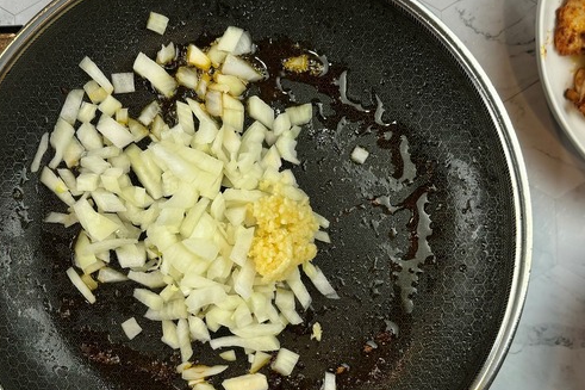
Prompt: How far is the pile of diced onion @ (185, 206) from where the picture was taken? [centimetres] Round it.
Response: Approximately 49 centimetres.

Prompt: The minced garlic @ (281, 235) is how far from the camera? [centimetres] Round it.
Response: Approximately 48 centimetres.

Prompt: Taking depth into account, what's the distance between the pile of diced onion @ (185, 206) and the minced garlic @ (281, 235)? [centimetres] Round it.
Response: Approximately 5 centimetres.

